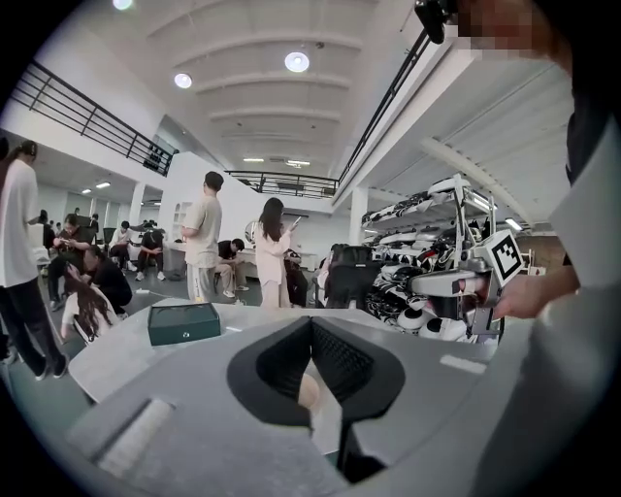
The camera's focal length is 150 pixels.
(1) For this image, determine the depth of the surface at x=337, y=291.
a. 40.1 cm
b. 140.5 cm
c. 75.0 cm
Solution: b
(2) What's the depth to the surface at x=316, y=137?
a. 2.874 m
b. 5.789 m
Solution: b
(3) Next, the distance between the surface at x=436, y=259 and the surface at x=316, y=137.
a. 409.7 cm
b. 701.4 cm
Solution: b
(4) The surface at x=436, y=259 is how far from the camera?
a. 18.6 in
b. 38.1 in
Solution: b
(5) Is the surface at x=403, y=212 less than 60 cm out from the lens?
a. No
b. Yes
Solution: a
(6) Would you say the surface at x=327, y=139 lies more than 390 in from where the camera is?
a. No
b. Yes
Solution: a
